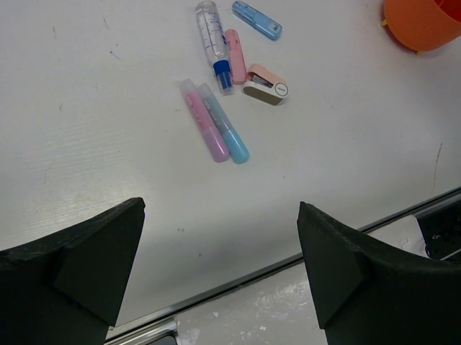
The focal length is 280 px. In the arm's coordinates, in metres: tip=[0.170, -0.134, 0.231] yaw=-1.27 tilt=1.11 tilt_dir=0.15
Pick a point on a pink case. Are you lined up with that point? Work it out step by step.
Pink case: pixel (235, 54)
Where the gripper would land if lowered vertically: (174, 222)
Offset right in the image ≈ 0.074 m
Offset up in the image ≈ 0.241 m
Image right, in the arm's axes = (cos(yaw), sin(yaw)) = (cos(-1.27), sin(-1.27)) = (0.296, -0.955)
Image up, in the arm's axes = (-sin(yaw), cos(yaw)) = (0.955, 0.296)
Move = offset right · image right + offset up · image up = 0.074 · (0.296, -0.955) + 0.241 · (0.955, 0.296) = (0.252, 0.001) m
Goal = tip + move = (0.170, -0.134) + (0.252, 0.001) = (0.422, -0.133) m
Distance to move = √(0.252² + 0.001²) = 0.252 m
Lined up (within 0.02 m)? 0.252 ≥ 0.02, so no
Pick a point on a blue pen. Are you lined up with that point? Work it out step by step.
Blue pen: pixel (238, 150)
Where the gripper would land if lowered vertically: (174, 222)
Offset right in the image ≈ 0.077 m
Offset up in the image ≈ 0.096 m
Image right, in the arm's axes = (cos(yaw), sin(yaw)) = (cos(-1.27), sin(-1.27)) = (0.296, -0.955)
Image up, in the arm's axes = (-sin(yaw), cos(yaw)) = (0.955, 0.296)
Move = offset right · image right + offset up · image up = 0.077 · (0.296, -0.955) + 0.096 · (0.955, 0.296) = (0.114, -0.045) m
Goal = tip + move = (0.170, -0.134) + (0.114, -0.045) = (0.284, -0.179) m
Distance to move = √(0.114² + (-0.045)²) = 0.123 m
Lined up (within 0.02 m)? 0.123 ≥ 0.02, so no
